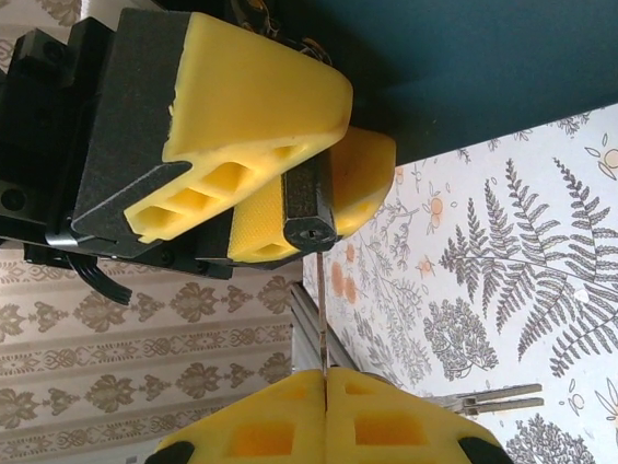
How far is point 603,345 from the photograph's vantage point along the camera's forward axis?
0.17 m

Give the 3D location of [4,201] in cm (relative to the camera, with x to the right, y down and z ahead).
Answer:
(-8.2, -0.8, 11.5)

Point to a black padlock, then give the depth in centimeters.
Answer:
[307,220], 9.7 centimeters

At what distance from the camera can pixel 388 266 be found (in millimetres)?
356

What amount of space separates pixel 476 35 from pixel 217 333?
684 mm

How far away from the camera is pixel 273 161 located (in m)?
0.09

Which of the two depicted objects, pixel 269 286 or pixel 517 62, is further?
pixel 269 286

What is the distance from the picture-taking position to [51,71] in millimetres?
122

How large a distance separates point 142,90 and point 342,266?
38.4 cm

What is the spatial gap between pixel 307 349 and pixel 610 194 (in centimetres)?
50.8

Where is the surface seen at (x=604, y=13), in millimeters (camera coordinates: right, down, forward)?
(38, -28, 53)

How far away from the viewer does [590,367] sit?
0.579ft

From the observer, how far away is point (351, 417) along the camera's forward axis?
0.07m

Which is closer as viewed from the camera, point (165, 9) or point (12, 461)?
point (165, 9)

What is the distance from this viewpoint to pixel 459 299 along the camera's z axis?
0.26 metres

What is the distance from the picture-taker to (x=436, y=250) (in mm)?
284

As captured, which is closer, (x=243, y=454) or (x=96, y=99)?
(x=243, y=454)

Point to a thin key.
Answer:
[322, 308]

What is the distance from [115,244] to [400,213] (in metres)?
0.25
